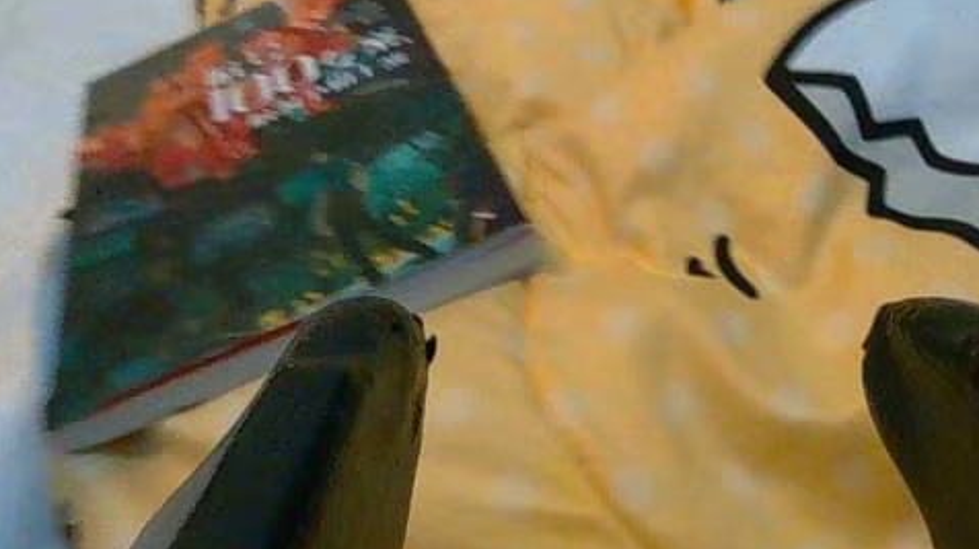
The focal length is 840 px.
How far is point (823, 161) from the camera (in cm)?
25.5
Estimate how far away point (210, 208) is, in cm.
27.7
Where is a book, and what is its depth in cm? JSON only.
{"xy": [264, 218], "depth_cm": 26.7}
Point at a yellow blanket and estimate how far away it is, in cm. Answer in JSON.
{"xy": [796, 383], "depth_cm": 21.8}
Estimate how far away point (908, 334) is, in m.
0.094
